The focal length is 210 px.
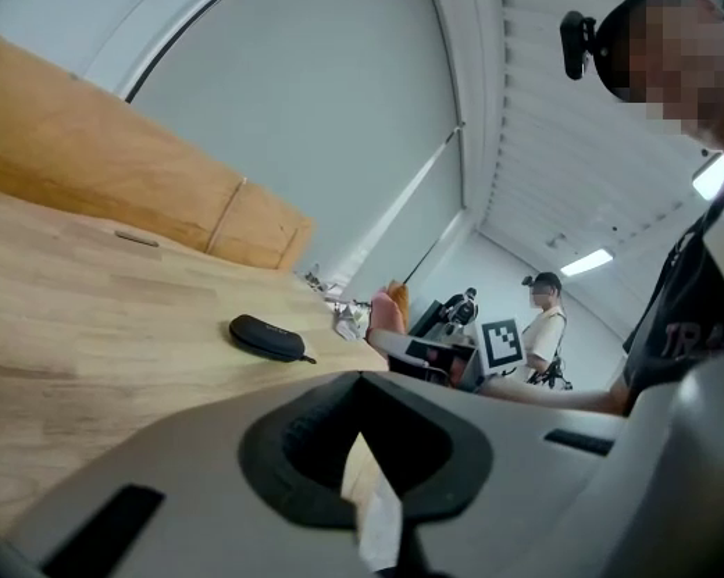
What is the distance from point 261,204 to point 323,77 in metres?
0.625

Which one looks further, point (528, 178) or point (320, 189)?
point (528, 178)

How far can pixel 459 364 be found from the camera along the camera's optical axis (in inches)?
8.88

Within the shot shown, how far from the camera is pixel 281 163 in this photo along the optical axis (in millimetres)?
791

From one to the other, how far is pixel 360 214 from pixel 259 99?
1.009m

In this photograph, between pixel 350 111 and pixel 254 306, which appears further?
pixel 350 111

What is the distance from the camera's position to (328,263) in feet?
5.156

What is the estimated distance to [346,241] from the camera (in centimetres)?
155.4

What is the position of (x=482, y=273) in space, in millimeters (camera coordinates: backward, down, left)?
(-3480, -257, -2169)

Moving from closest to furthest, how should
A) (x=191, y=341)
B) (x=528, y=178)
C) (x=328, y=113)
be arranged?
(x=191, y=341) → (x=328, y=113) → (x=528, y=178)

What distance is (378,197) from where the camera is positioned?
1.487 metres

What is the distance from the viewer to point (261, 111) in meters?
0.575

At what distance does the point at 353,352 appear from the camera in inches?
26.44

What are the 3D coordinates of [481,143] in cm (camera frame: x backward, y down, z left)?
(-173.0, -149.1, -127.1)

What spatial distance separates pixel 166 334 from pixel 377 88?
132.1cm

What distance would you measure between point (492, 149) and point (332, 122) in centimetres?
203.1

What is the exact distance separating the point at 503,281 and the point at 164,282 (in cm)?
421.9

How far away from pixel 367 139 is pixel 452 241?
2.688 metres

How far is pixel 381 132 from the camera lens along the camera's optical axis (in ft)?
3.507

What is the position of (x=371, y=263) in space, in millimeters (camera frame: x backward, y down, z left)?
(-2063, -255, -97)

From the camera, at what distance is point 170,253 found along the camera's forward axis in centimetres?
41.1

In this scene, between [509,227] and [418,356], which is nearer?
[418,356]

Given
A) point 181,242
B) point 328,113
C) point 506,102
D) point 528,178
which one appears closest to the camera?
point 181,242
